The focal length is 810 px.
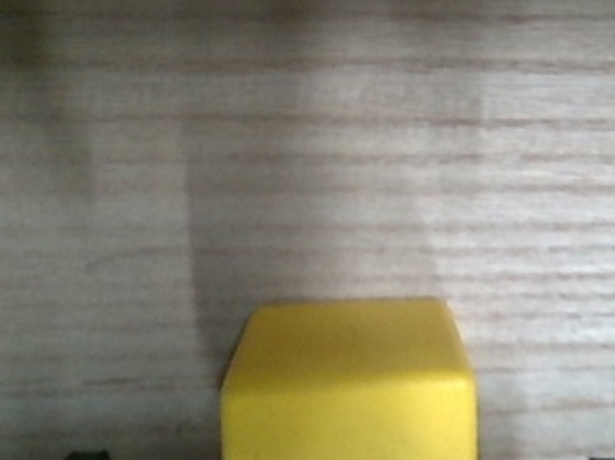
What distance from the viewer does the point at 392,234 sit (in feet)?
0.653

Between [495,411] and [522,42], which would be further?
[495,411]

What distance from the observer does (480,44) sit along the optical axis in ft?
0.611

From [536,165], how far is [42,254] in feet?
0.402

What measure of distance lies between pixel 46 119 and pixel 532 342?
13.1cm

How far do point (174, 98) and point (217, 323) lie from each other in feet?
0.186

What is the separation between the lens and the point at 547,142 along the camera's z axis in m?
0.191

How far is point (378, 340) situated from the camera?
176 millimetres

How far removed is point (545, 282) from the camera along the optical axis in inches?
7.84

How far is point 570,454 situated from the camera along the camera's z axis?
0.688 ft

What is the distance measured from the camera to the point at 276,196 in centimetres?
19.9

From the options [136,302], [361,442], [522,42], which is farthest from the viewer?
[136,302]

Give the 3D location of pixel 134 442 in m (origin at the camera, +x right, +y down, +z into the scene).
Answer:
(-0.043, 0.054, 0.216)

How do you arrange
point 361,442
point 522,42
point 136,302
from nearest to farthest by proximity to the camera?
1. point 361,442
2. point 522,42
3. point 136,302

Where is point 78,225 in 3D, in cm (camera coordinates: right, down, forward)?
(-5.5, -0.1, 20.4)

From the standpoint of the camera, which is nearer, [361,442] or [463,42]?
[361,442]

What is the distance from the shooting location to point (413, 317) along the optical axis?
0.190 meters

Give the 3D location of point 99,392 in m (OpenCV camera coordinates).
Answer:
(-0.052, 0.041, 0.214)

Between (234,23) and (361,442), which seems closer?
(361,442)

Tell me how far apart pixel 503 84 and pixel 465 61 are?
0.011 meters

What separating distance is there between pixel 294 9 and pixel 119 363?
98mm

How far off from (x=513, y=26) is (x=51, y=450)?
0.517 ft

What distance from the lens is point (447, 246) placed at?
0.652 ft
